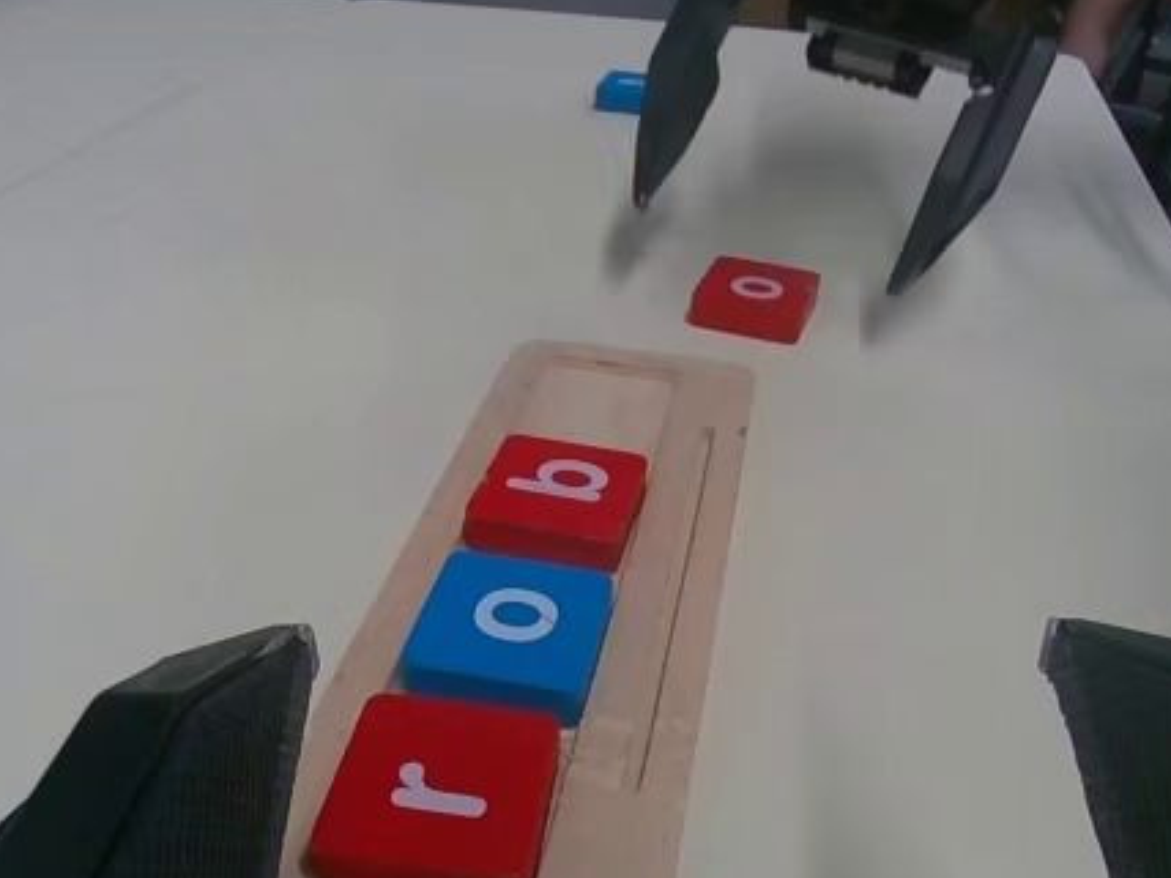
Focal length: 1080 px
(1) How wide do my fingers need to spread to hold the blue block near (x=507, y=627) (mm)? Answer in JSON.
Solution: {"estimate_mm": 31}
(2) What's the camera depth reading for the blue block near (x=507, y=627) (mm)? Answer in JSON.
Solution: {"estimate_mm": 182}
